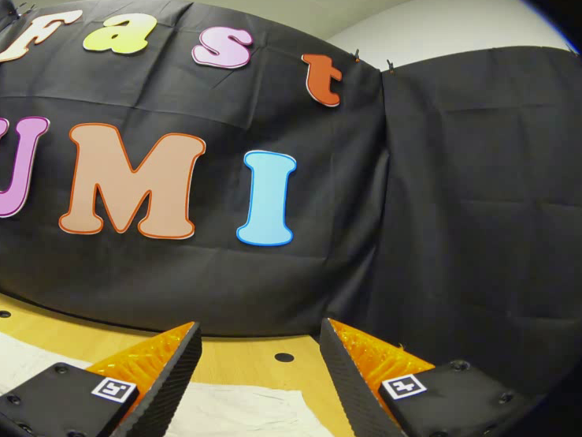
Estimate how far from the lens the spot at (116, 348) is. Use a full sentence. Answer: In this image, the depth of the spot at (116, 348) is roughly 43.9cm.
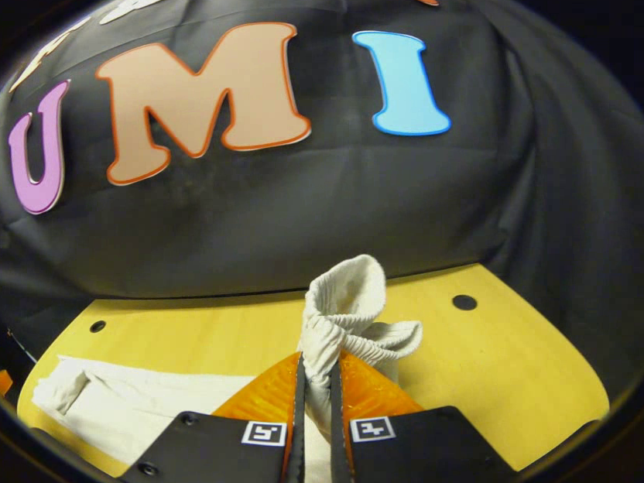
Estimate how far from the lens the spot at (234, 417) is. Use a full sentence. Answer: In this image, the depth of the spot at (234, 417) is roughly 6.0cm.
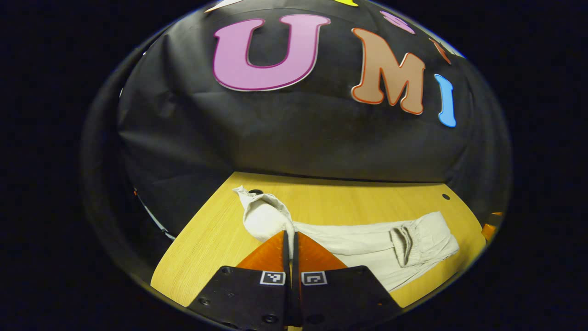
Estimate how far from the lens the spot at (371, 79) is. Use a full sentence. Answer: In this image, the depth of the spot at (371, 79) is roughly 27.9cm.
